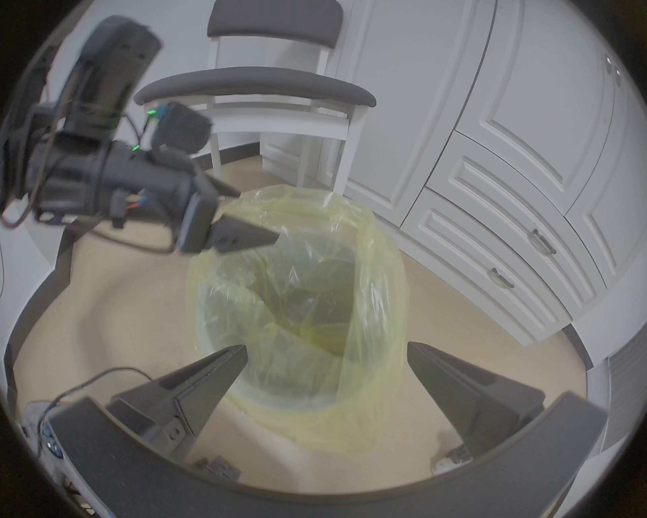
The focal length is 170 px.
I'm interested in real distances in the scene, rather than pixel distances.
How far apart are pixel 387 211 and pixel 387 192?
69 millimetres

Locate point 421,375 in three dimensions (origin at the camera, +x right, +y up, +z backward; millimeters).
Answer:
(52, -61, -75)

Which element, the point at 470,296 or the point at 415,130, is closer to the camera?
the point at 415,130

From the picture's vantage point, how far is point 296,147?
2.176 ft

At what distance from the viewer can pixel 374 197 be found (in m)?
0.595

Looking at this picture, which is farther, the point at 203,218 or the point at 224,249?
the point at 224,249

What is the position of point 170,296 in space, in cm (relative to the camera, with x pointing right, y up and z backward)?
(-40.4, -9.7, -36.4)

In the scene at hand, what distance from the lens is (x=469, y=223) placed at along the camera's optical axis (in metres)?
0.427

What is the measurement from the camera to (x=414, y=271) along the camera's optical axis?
1.942 ft

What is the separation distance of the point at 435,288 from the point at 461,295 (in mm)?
135

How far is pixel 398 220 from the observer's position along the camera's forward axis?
0.582 metres

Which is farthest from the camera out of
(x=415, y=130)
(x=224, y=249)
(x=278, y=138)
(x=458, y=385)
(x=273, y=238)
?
(x=278, y=138)

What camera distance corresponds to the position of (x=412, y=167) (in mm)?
454

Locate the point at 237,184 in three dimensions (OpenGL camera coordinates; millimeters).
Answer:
(-410, 358, -747)

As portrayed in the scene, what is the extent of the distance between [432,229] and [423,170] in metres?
0.191

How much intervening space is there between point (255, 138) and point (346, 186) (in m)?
0.765

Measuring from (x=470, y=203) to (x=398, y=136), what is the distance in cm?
28.6

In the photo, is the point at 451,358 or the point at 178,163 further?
the point at 178,163

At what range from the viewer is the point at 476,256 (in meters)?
0.456

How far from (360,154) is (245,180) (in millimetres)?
572

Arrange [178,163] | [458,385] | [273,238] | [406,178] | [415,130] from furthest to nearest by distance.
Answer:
[406,178] > [415,130] > [273,238] > [178,163] > [458,385]

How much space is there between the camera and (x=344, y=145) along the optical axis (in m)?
0.282

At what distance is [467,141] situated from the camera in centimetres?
31.6
